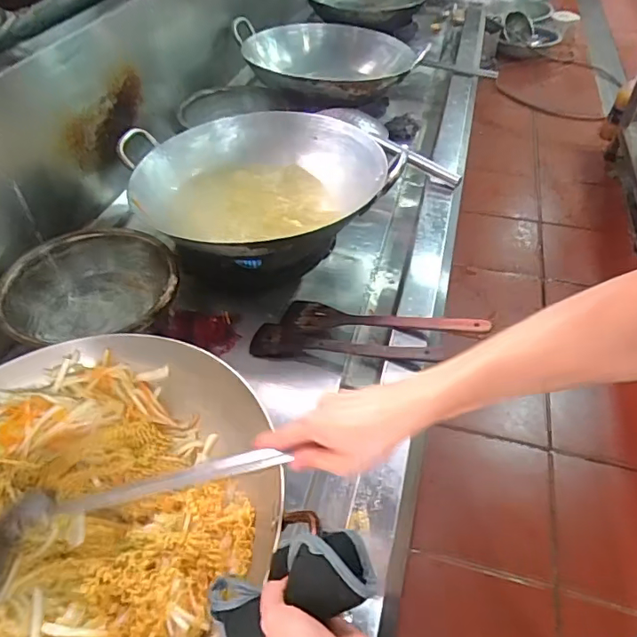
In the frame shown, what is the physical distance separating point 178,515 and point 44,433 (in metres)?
0.232

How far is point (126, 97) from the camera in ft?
3.431

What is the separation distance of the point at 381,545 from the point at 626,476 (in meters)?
1.308

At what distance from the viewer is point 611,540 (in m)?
1.540

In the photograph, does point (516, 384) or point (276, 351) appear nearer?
point (516, 384)

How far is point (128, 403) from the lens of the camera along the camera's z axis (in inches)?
28.43

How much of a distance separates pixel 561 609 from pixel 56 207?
156.6 centimetres

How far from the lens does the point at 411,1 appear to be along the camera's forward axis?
6.223 ft

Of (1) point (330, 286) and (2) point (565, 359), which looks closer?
(2) point (565, 359)

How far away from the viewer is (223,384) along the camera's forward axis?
673 mm

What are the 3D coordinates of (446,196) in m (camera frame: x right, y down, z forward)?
(0.291, -0.278, 1.146)

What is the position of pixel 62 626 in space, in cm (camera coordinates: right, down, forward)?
(-26.8, 32.2, 52.7)

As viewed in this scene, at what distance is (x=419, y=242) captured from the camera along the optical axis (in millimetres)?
1067

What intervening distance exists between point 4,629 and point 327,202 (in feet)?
2.837

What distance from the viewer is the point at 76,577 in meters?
0.570

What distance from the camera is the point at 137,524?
62.6cm

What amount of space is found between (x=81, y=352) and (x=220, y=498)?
0.963 feet

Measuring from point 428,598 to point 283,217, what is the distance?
3.365 feet

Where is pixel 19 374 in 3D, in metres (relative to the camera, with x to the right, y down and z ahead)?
(-0.417, 0.078, 0.696)

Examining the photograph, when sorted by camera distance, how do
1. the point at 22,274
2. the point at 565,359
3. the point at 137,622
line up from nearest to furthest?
the point at 565,359, the point at 137,622, the point at 22,274

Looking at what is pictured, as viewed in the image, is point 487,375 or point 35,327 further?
point 35,327

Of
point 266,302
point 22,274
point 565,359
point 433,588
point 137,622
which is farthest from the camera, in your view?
point 433,588

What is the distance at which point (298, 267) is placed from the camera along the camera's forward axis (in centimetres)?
102.2
